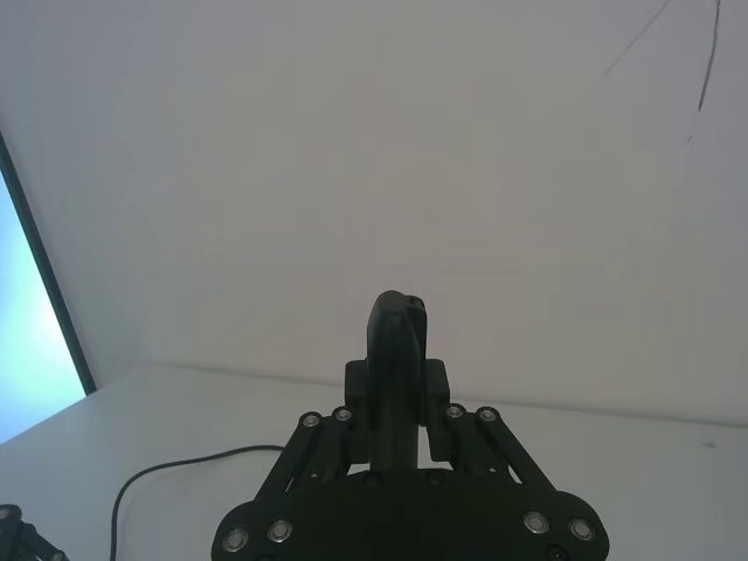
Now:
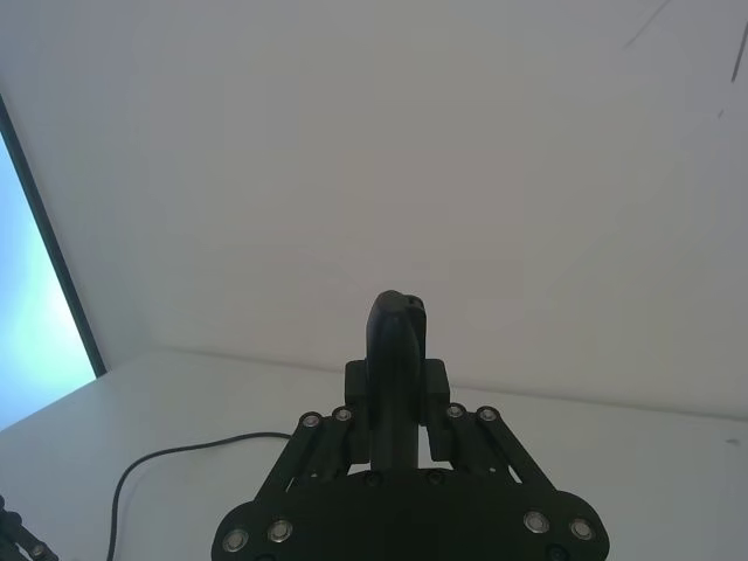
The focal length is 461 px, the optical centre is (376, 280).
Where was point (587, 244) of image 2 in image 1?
[570, 259]
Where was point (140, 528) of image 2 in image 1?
[140, 542]
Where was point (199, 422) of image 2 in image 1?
[194, 436]
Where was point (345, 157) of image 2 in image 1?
[338, 175]
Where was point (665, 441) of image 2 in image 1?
[648, 446]
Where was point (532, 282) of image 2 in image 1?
[519, 295]
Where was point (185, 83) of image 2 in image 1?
[181, 104]
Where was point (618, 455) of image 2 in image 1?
[604, 460]
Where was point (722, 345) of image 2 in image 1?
[699, 353]
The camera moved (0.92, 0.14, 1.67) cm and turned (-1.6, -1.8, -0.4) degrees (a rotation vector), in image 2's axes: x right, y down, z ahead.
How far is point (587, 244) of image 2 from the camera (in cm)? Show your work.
Same point in image 1: (570, 259)
Lens distortion: small
Without the rotation = (570, 259) rotated by (1.6, 1.8, 0.4) degrees = (588, 247)
Parallax in y = 247 − 244 = 3 px, too small to triangulate
Estimated depth ≈ 46.6 cm
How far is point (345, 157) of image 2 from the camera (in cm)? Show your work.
Same point in image 1: (338, 175)
Lens distortion: small
Without the rotation = (338, 175) rotated by (1.6, 1.8, 0.4) degrees = (353, 161)
Parallax in x = 353 − 345 = 8 px, too small to triangulate
Estimated depth ≈ 52.2 cm
